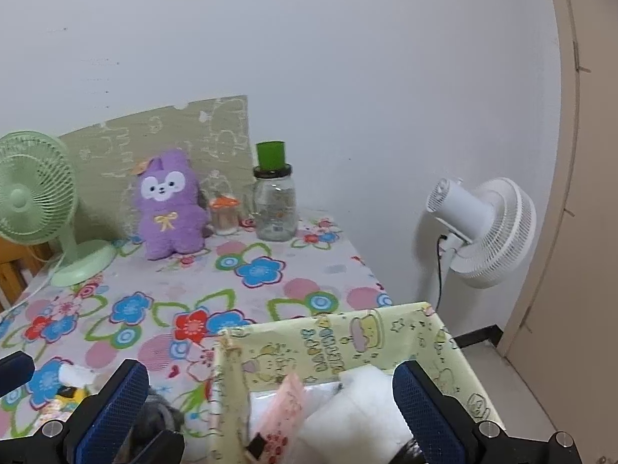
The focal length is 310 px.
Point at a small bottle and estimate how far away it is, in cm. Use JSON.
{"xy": [273, 190], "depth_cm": 54.2}
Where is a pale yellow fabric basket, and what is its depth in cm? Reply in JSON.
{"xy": [253, 357], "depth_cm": 26.8}
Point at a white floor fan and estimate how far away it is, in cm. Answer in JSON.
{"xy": [490, 221], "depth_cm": 57.1}
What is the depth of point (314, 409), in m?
0.277
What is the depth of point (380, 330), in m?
0.265
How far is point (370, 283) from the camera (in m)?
0.459
